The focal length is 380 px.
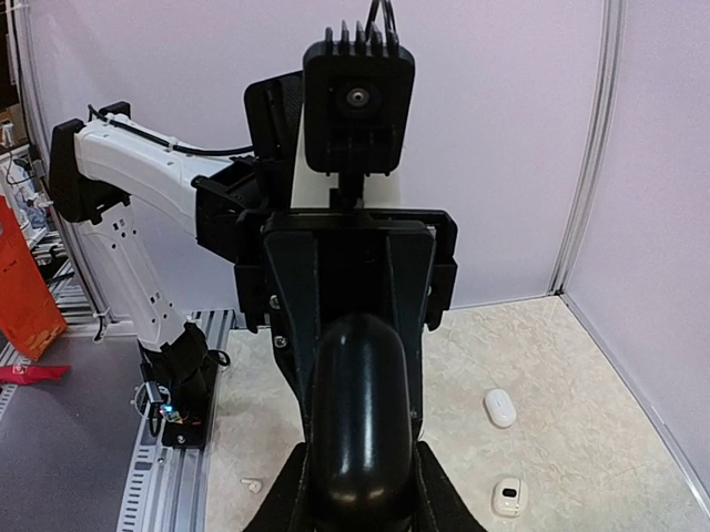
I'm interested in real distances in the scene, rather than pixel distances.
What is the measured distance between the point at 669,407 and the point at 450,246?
626mm

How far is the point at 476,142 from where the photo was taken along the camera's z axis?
608mm

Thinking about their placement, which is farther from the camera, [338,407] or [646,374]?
[646,374]

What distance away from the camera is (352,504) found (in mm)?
65

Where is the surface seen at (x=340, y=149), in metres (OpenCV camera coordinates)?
(-0.006, -0.040, 0.126)

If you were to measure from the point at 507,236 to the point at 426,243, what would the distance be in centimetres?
64.3

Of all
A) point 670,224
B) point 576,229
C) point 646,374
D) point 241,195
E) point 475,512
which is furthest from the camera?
point 576,229

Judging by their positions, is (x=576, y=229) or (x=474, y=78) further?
(x=576, y=229)

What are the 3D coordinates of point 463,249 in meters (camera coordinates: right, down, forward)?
(0.211, -0.029, 0.729)

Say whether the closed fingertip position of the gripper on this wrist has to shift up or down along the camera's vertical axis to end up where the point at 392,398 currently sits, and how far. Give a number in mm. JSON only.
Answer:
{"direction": "up", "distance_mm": 23}

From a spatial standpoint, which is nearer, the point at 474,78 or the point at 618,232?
the point at 474,78

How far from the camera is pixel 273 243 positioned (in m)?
0.14

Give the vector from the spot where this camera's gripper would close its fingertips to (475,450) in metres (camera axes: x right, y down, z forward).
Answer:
(0.168, 0.212, 0.384)

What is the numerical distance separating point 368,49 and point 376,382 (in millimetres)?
95

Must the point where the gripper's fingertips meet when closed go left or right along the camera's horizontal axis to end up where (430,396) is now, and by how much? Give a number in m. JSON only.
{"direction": "right", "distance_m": 0.116}

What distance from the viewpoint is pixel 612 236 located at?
2.028 ft

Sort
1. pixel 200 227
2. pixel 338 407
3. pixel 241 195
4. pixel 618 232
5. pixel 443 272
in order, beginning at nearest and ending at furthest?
pixel 338 407
pixel 443 272
pixel 241 195
pixel 200 227
pixel 618 232

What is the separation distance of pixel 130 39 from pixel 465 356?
0.76 m

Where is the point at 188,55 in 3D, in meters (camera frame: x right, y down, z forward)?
(-0.253, -0.313, 0.471)

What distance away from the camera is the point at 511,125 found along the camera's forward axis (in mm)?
598

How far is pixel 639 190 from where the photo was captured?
53.2 centimetres

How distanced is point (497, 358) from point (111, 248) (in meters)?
0.62

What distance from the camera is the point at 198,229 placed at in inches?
10.77

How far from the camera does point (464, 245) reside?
0.72 m

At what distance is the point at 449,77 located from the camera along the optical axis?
1.773 ft

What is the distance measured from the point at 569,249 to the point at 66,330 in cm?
113.5

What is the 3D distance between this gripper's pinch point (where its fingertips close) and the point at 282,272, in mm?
69
